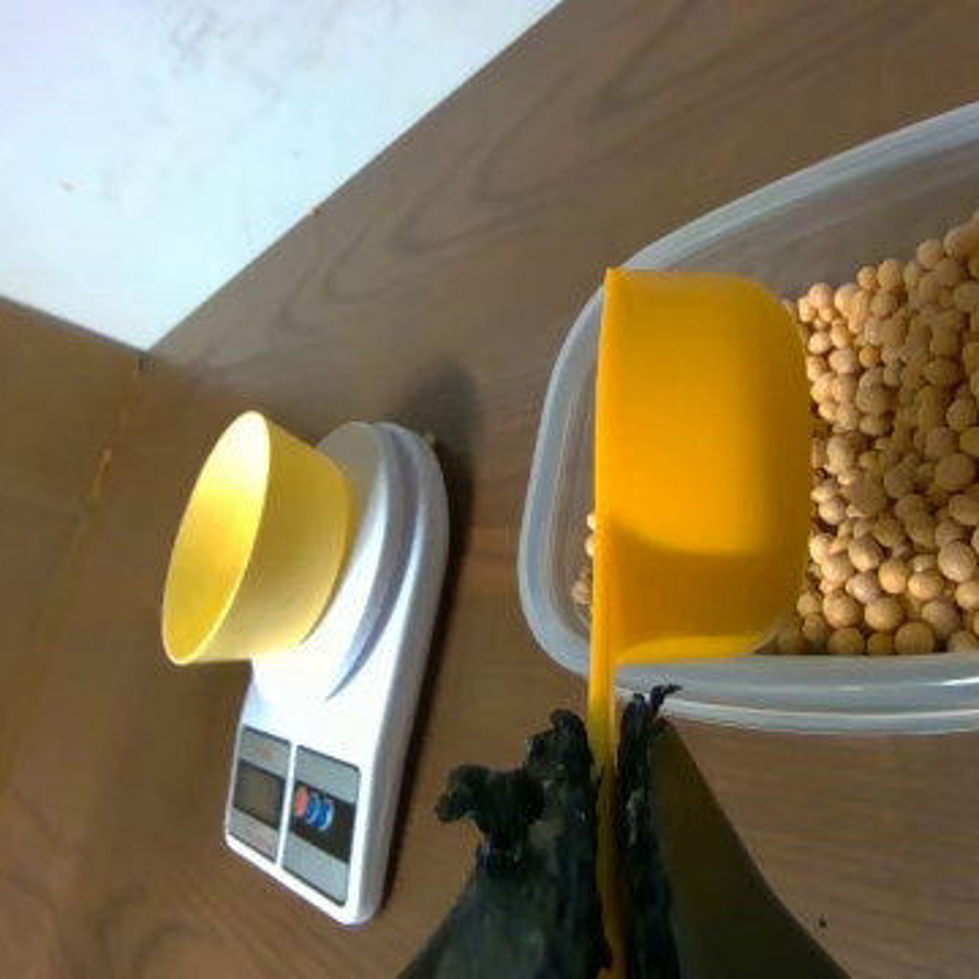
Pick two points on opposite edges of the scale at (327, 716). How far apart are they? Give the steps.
Real span ≈ 21.2 cm
Opposite edges: (296, 889), (383, 424)
Span in the image = √((383 − 296)² + (889 − 424)²) = 473 px
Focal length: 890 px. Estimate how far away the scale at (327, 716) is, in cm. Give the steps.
Distance = focal length × real span ÷ span in the image = 890 × 21.2 ÷ 473 = 39.9 cm
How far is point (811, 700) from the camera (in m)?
0.16
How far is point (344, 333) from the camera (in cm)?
60.4
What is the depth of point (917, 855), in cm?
20.5
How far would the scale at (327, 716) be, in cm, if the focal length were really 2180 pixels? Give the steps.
Distance = focal length × real span ÷ span in the image = 2180 × 21.2 ÷ 473 = 97.7 cm
